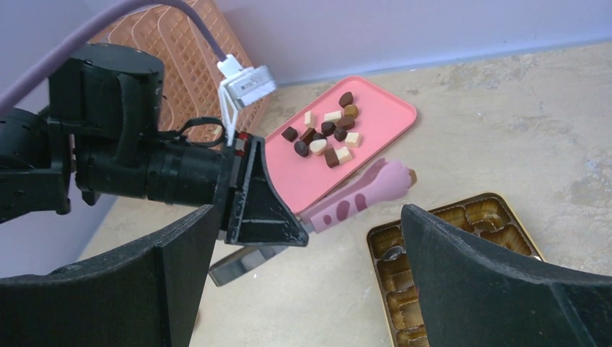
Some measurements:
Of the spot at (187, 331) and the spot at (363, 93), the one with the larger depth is the spot at (363, 93).
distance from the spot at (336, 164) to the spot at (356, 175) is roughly 0.04 m
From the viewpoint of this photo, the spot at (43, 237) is 0.69 m away.
